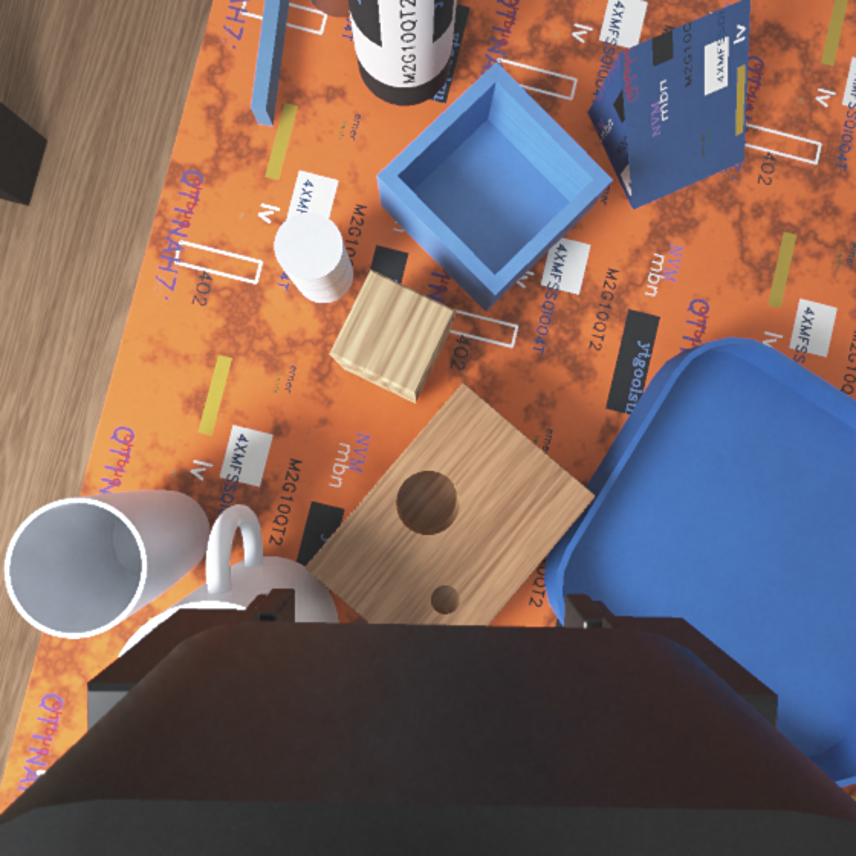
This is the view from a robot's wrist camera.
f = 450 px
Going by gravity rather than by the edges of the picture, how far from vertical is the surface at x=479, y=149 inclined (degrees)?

90

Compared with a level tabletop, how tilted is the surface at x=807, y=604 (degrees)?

0

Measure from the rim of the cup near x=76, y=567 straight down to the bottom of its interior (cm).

6.3

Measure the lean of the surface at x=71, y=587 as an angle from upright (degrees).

2

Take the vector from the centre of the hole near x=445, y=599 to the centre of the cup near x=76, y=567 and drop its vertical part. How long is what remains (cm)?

16.8

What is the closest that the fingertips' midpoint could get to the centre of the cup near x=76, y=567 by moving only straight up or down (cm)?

15.4

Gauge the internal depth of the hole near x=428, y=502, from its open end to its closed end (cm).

2.1

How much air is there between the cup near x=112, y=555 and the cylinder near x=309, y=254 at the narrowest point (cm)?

13.6

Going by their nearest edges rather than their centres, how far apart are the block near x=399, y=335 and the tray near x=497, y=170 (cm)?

2.5

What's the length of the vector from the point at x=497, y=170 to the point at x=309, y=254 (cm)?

13.3

